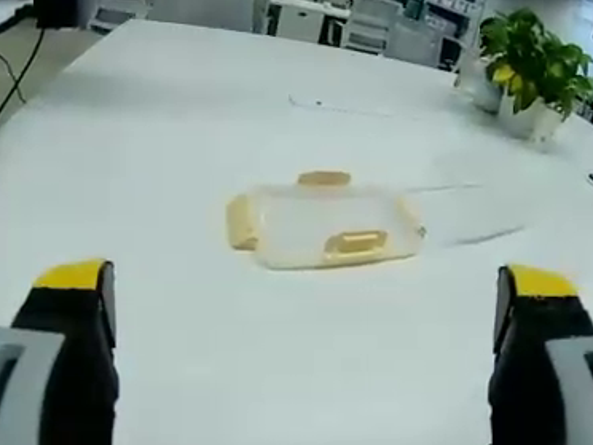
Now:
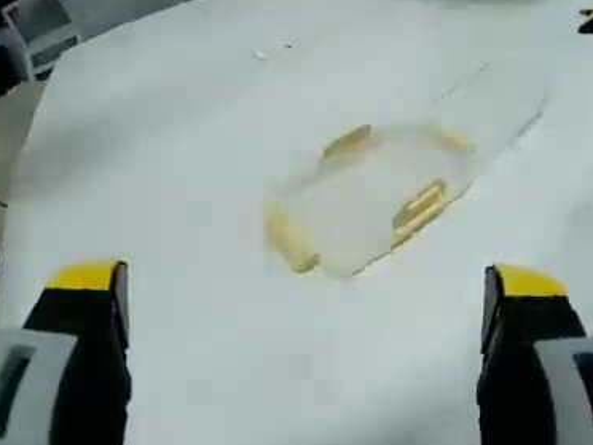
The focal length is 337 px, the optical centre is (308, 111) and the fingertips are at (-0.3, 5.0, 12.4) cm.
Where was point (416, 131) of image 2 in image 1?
[386, 200]
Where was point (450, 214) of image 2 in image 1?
[381, 267]
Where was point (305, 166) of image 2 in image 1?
[279, 182]
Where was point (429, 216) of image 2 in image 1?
[362, 259]
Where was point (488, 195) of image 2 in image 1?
[421, 268]
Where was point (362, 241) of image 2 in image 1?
[295, 245]
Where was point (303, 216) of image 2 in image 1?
[258, 208]
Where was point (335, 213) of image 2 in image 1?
[286, 222]
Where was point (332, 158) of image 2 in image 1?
[305, 188]
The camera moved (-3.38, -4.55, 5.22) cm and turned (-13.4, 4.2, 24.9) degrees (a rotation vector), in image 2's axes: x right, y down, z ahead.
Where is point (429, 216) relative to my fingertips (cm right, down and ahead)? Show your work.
In image 1: (362, 259)
Lens distortion: noticeable, but triangulation still works here
Corrected for the turn = (362, 259) rotated by (13.4, -4.2, -24.9) degrees = (372, 145)
Disparity in y = 145 - 216 = -71 px
Pixels from centre = 145 - 111 = 34 px
Depth = (focal length * move down - pixels from centre * move ahead) / disparity = (337 * (-4.55) - 34 * 5.22) / (-71) = (-1533.35 - 177.48) / (-71) = -1710.83 / (-71) = 24.1 cm
Right of the camera: about 9.4 cm
Down from the camera: about 8.2 cm
From the fingertips = (right, down, depth) - fingertips = (9.4, 8.2, 24.1) - (-0.3, 5.0, 12.4) = (9.7, 3.2, 11.7) cm
Would the fingertips close on that exact spot? no
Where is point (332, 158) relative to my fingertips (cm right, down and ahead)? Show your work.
In image 1: (305, 188)
Lens distortion: small
Corrected for the turn = (305, 188) rotated by (13.4, -4.2, -24.9) degrees = (297, 110)
Disparity in y = 110 - 158 = -48 px
Pixels from centre = 110 - 111 = -1 px
Depth = (focal length * move down - pixels from centre * move ahead) / disparity = (337 * (-4.55) - (-1) * 5.22) / (-48) = (-1533.35 - (-5.22)) / (-48) = -1528.13 / (-48) = 31.8 cm
Right of the camera = (x - centre x) * depth / focal length = (332 - 308) * 31.8 / 337 = 2.3 cm
Down from the camera = (y - centre y) * depth / focal length = (158 - 111) * 31.8 / 337 = 4.4 cm
From the fingertips = (right, down, depth) - fingertips = (2.3, 4.4, 31.8) - (-0.3, 5.0, 12.4) = (2.6, -0.6, 19.4) cm
Would the fingertips close on that exact spot? no
